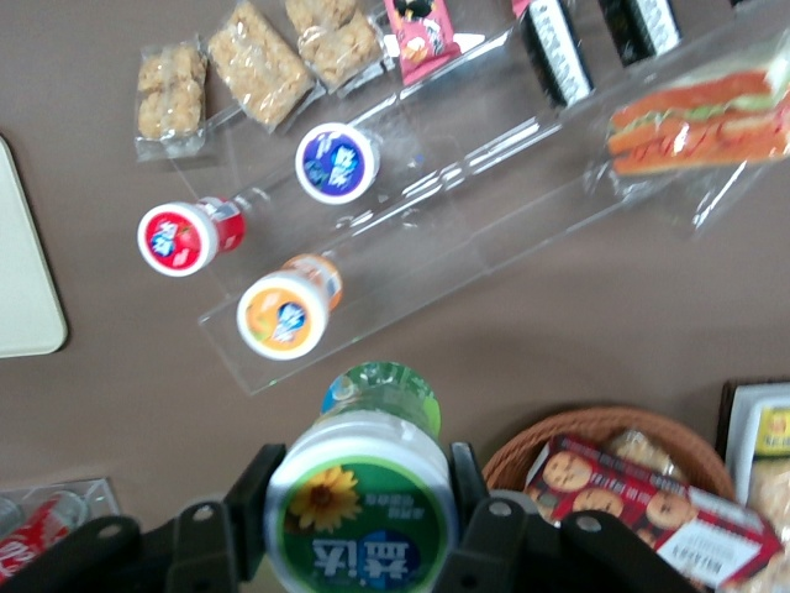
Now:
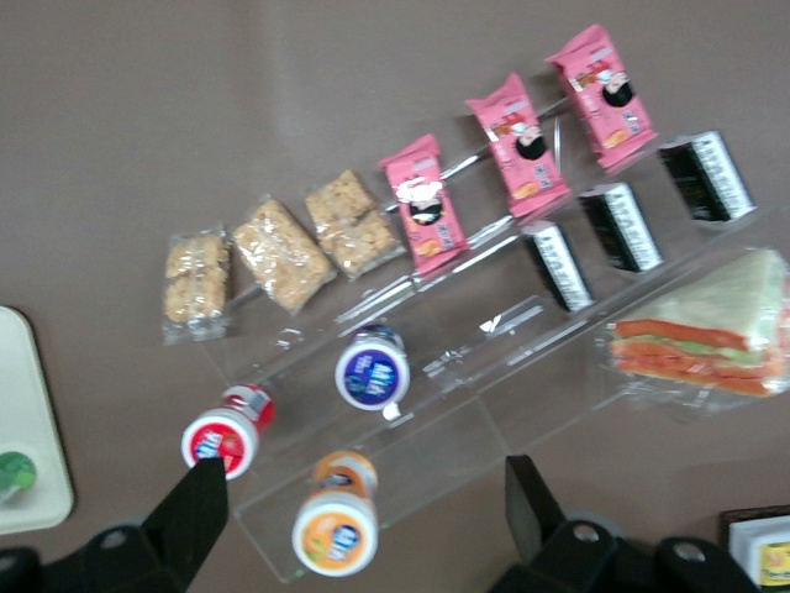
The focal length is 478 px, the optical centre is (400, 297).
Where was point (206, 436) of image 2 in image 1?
[162, 227]
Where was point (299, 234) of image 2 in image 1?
[275, 39]
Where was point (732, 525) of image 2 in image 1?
[737, 390]
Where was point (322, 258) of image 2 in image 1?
[300, 66]
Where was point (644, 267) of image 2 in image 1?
[659, 49]
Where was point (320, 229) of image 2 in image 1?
[301, 38]
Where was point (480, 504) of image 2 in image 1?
[469, 356]
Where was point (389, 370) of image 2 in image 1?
[352, 155]
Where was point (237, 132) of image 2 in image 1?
out of view
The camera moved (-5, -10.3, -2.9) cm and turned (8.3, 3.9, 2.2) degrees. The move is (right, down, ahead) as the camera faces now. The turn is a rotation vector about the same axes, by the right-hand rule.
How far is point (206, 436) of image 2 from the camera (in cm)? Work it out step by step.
In image 1: (162, 227)
Lens distortion: small
With the camera's turn undone = (162, 227) rotated by (-8.3, -3.9, -2.2) degrees = (121, 305)
Shift in y = 305 - 436 = -131 px
Pixels from centre = 305 - 297 = 8 px
Depth = (focal length * move down - pixels from centre * move ahead) / shift = (478 * (-10.3) - 8 * (-2.9)) / (-131) = (-4923.4 - (-23.2)) / (-131) = -4900.2 / (-131) = 37.4 cm
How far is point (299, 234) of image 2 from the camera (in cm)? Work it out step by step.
In image 1: (275, 39)
Lens distortion: small
With the camera's turn undone = (275, 39) rotated by (-8.3, -3.9, -2.2) degrees = (241, 124)
Shift in y = 124 - 234 = -110 px
Pixels from centre = 124 - 297 = -173 px
Depth = (focal length * move down - pixels from centre * move ahead) / shift = (478 * (-10.3) - (-173) * (-2.9)) / (-110) = (-4923.4 - 501.7) / (-110) = -5425.1 / (-110) = 49.3 cm
